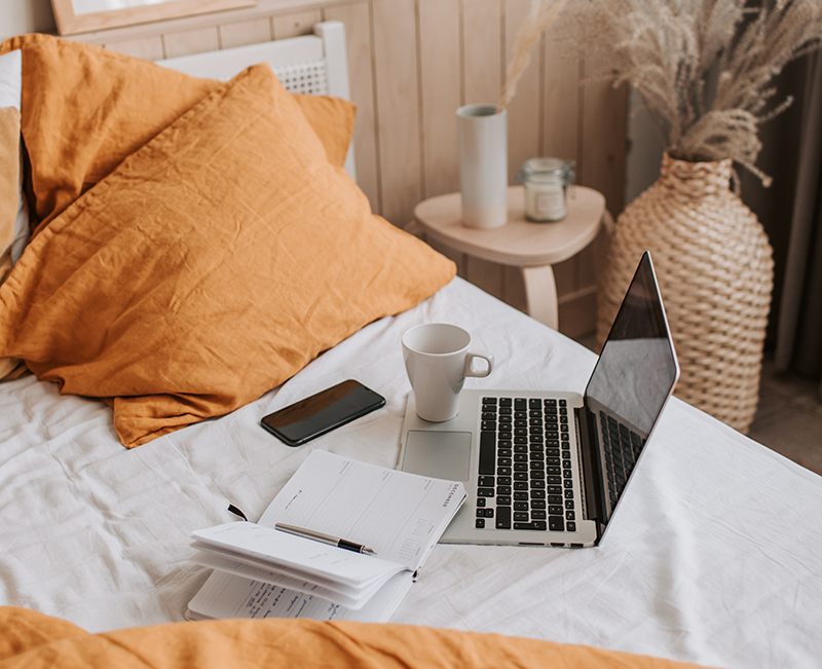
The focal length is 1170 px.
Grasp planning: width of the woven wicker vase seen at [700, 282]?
About 0.32 m
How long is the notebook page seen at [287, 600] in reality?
About 0.21 m
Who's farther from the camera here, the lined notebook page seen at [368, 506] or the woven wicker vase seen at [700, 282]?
The woven wicker vase
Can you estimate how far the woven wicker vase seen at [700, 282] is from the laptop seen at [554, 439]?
About 0.76 m
